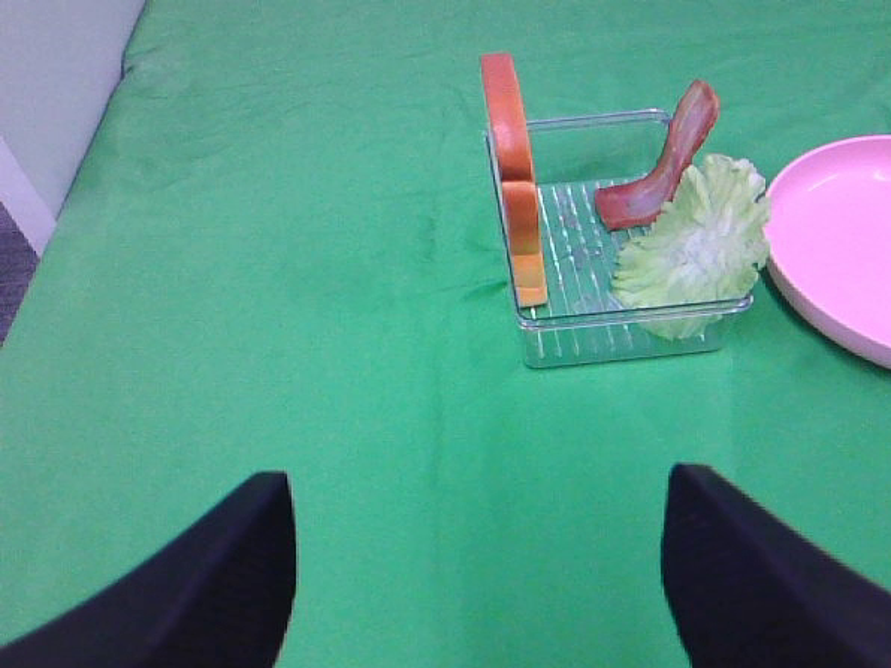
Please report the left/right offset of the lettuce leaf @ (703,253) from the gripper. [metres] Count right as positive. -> 0.144
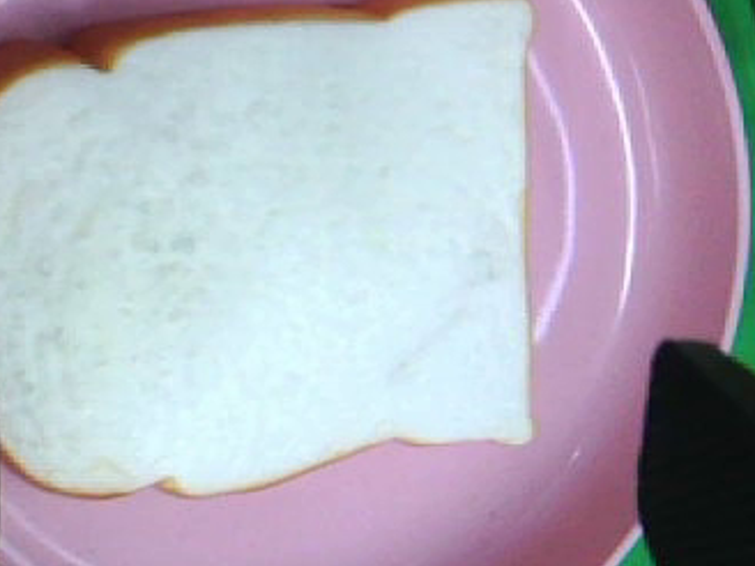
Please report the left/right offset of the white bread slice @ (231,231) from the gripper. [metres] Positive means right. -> -0.016
